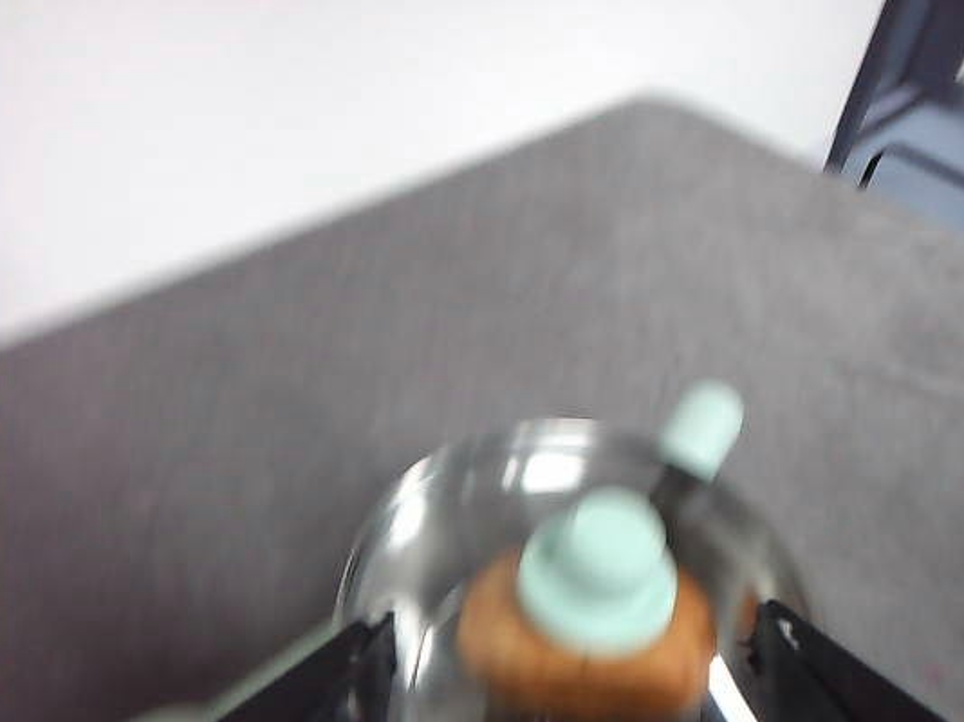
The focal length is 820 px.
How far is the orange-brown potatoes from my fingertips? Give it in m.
around 0.14 m
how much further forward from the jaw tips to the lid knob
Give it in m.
around 0.10 m
